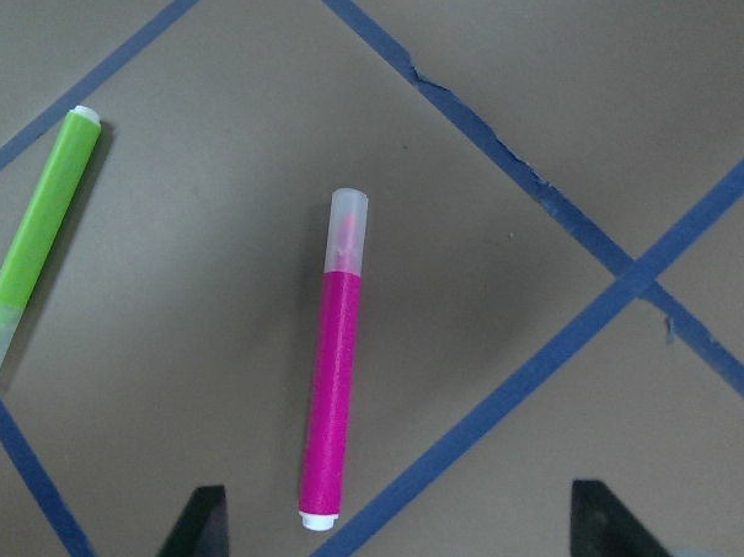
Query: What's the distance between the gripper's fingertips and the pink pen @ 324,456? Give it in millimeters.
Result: 60 mm.
